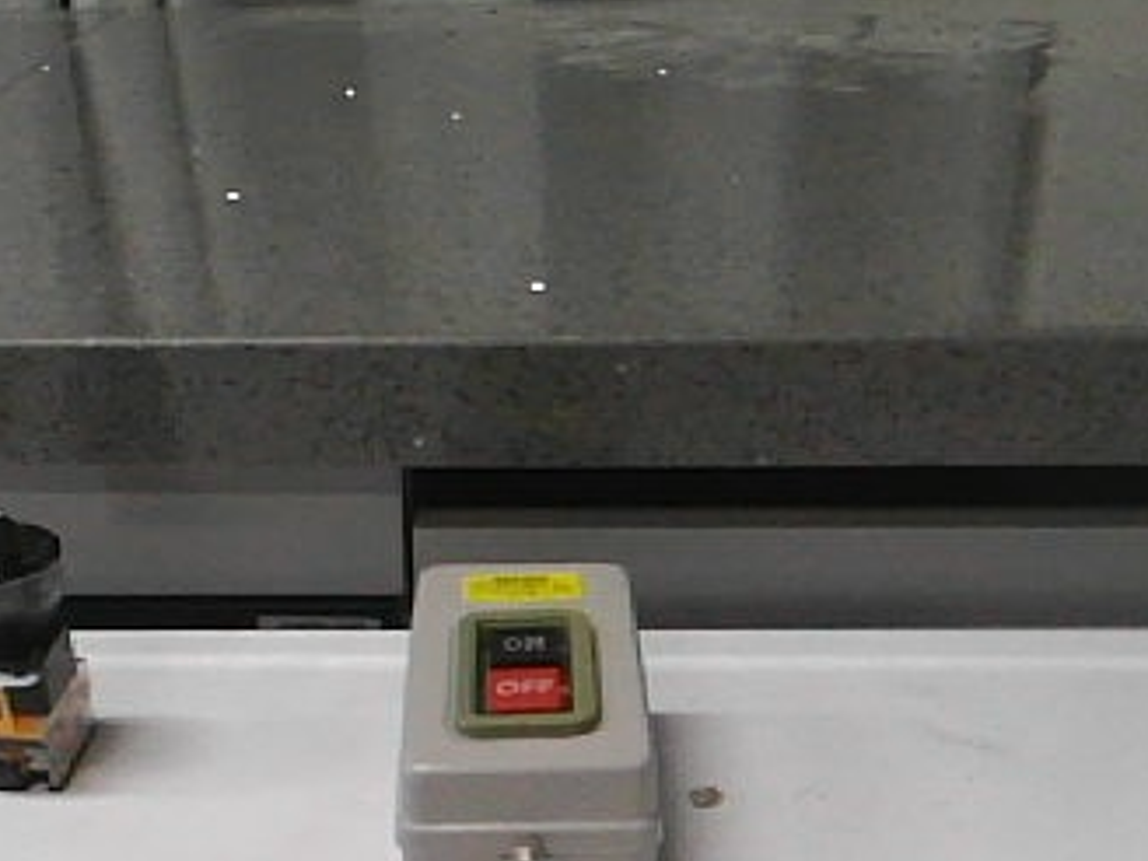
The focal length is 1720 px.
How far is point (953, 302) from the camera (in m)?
0.50
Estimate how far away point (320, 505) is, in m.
0.52
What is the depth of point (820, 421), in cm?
48.3
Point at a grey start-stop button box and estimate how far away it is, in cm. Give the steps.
Location: (530, 743)
Edge pixels: (400, 754), (659, 754)
Size in the image = 659 - 400 = 259 px
True size ≈ 5.7 cm
Distance = focal length · true size / size in the image = 1720 · 5.7 / 259 = 37.9 cm
